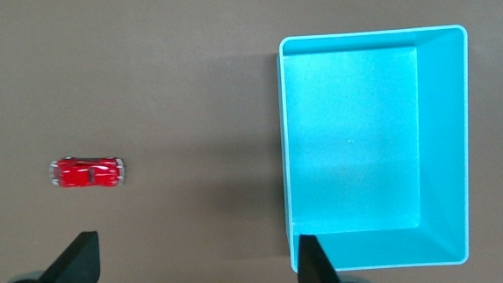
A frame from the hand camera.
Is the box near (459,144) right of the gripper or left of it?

right

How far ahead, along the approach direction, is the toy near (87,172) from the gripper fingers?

36.7 cm

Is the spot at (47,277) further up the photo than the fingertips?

no

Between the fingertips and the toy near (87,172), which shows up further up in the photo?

the toy near (87,172)

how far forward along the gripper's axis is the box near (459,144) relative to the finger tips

28.4 cm

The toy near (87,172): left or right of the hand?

left

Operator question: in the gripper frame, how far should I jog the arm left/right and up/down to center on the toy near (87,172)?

left by 20.2 cm; down by 6.7 cm

